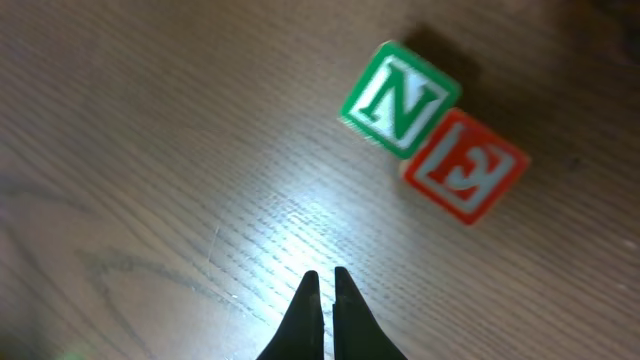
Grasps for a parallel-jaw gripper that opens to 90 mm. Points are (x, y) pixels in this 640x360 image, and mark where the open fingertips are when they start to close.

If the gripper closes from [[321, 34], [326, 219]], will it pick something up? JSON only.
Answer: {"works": false, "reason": "slips"}

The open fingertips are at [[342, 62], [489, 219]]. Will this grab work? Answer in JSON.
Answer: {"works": true}

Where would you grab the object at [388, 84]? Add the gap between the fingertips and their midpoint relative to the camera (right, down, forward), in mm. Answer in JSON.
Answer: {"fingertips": [[375, 178], [480, 77]], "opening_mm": 55, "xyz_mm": [43, -19, 128]}

